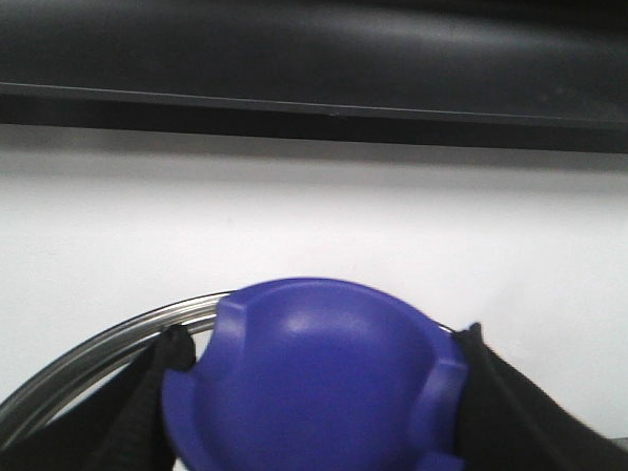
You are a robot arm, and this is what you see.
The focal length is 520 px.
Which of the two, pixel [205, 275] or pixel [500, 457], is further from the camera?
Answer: Pixel [205, 275] is the more distant one.
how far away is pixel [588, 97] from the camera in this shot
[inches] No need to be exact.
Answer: Depth: 14 inches.
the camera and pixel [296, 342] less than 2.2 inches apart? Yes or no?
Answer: no
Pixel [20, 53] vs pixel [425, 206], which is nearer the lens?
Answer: Going with pixel [20, 53].
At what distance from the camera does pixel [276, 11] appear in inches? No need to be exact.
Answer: I'd say 13 inches.
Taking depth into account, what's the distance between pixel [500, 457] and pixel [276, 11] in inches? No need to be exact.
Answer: They're about 12 inches apart.
